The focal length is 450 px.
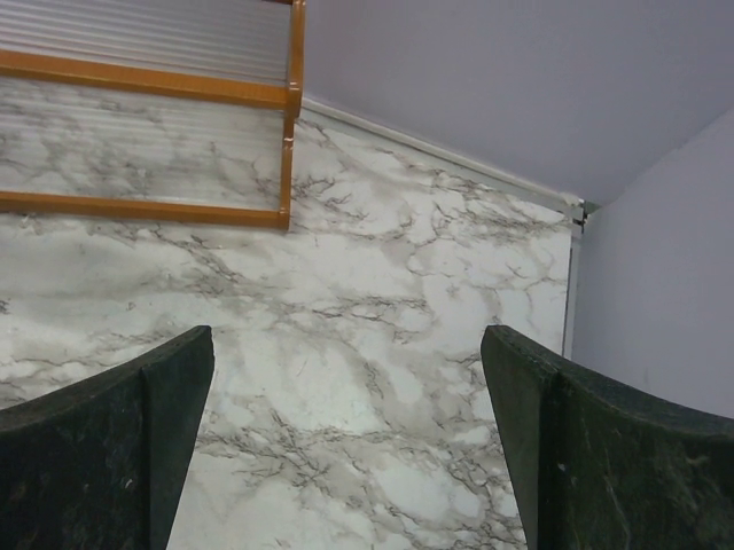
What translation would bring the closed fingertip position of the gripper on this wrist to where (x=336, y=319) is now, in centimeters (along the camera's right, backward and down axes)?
(-2.8, -32.8, 2.6)

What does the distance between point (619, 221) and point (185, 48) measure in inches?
21.91

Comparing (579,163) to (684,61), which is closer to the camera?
(684,61)

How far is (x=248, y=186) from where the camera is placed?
51.0 centimetres

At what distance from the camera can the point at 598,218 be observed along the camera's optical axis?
2.038 feet

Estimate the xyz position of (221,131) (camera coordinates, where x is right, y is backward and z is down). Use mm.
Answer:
(-173, -528, -172)

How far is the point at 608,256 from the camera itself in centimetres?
57.6

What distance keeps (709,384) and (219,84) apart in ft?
1.58

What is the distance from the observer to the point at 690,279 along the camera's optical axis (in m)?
0.44

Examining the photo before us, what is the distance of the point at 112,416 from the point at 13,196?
1.480ft

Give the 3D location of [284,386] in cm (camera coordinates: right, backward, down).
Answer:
(-8.2, -44.1, 10.7)

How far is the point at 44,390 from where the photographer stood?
0.40 meters

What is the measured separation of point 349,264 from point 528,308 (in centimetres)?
21.8

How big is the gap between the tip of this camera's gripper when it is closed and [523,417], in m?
0.06

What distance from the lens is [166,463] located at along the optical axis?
111 millimetres

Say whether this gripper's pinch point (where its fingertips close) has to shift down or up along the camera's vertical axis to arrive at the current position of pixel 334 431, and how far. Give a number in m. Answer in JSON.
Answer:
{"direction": "down", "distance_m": 0.131}

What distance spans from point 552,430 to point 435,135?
537 mm

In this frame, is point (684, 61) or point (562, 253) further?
point (562, 253)

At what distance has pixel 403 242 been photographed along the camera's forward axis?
52.9 cm

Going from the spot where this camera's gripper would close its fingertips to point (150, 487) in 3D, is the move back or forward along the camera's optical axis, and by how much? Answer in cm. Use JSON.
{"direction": "back", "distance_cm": 4.6}

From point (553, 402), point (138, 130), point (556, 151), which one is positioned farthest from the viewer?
point (556, 151)

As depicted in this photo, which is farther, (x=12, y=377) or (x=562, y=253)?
(x=562, y=253)

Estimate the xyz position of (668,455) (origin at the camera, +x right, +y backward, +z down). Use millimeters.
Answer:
(40, -60, 24)

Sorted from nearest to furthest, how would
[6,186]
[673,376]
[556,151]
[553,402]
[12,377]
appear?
1. [553,402]
2. [12,377]
3. [673,376]
4. [6,186]
5. [556,151]

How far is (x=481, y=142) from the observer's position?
57.6cm

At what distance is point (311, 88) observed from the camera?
56.9 cm

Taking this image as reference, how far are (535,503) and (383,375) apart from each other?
364 mm
